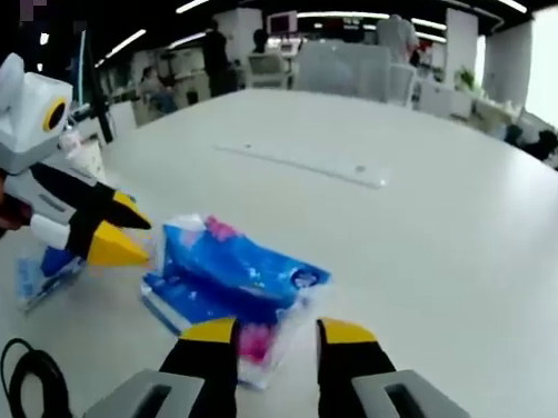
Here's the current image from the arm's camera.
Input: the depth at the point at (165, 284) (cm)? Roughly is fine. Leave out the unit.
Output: 17
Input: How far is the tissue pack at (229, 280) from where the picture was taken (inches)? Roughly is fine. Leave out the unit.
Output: 6
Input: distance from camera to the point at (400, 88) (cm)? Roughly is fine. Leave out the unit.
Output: 144
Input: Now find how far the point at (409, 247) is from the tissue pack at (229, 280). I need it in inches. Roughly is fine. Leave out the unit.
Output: 7
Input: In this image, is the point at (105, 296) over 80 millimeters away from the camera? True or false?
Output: true
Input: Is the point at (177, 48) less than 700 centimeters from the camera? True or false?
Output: true
